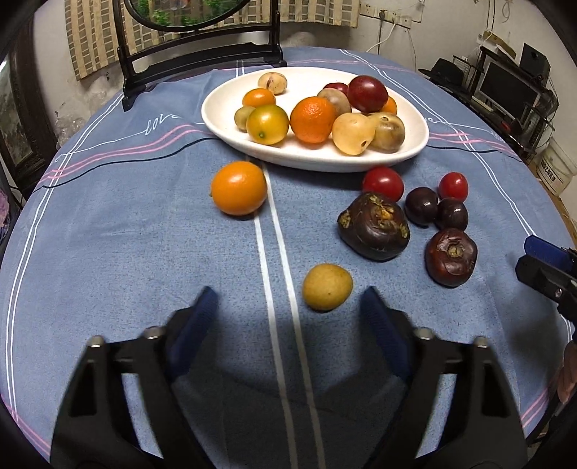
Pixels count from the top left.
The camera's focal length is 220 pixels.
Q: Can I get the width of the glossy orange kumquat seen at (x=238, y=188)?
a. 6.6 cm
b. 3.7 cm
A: b
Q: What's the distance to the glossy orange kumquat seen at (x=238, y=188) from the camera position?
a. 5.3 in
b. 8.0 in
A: a
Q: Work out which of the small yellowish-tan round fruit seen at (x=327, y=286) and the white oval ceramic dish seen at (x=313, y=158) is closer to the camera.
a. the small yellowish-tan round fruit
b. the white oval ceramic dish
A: a
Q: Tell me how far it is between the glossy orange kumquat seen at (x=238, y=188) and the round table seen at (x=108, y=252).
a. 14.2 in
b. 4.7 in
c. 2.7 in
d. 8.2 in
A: b
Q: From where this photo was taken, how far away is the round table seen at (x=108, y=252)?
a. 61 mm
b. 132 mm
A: b
